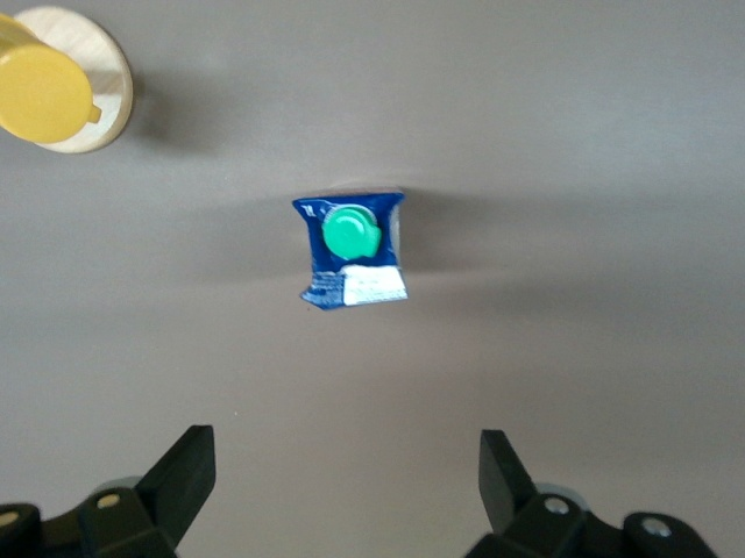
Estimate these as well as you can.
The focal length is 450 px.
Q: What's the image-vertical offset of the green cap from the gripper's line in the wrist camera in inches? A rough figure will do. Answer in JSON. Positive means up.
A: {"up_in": 3}
